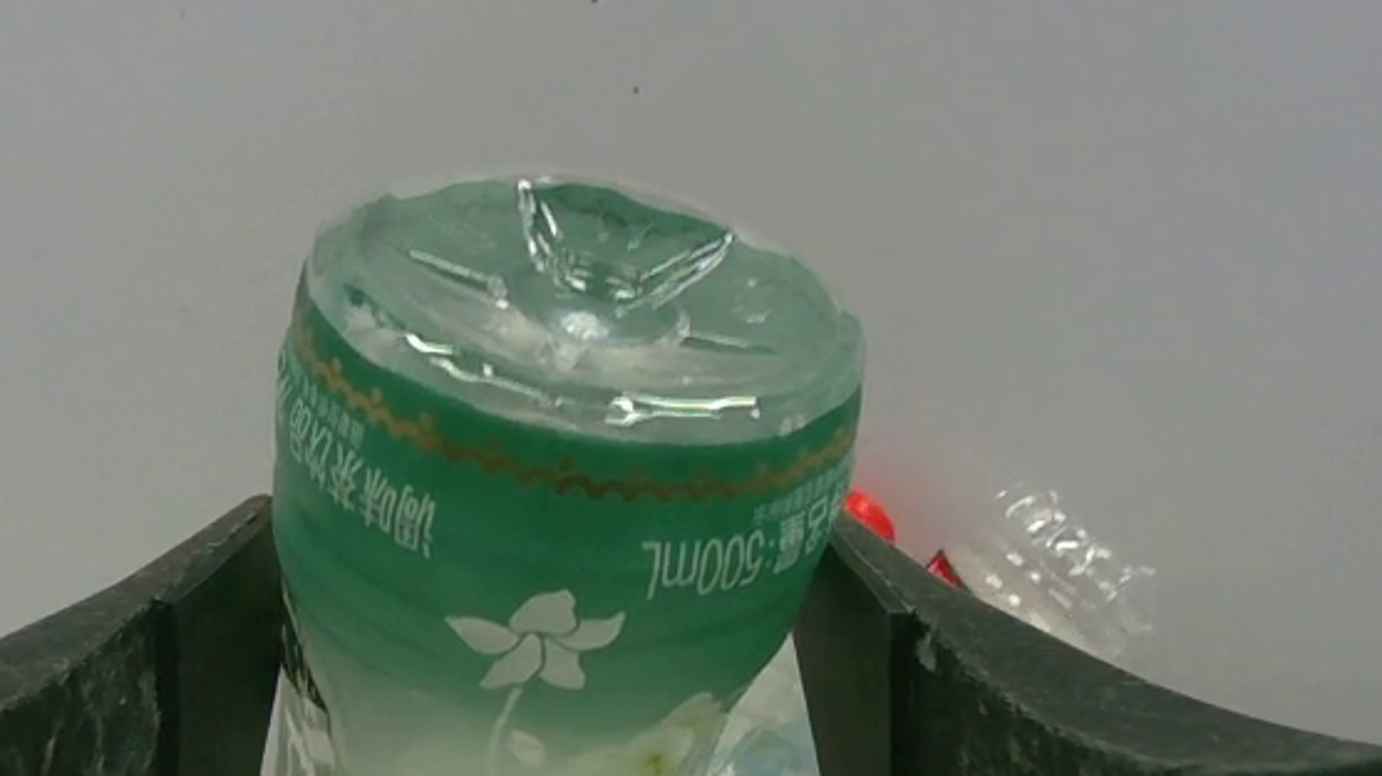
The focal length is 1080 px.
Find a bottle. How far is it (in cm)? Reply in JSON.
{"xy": [492, 474], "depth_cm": 10.1}
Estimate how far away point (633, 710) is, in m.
0.116
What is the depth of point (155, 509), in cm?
40.4
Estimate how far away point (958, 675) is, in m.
0.084
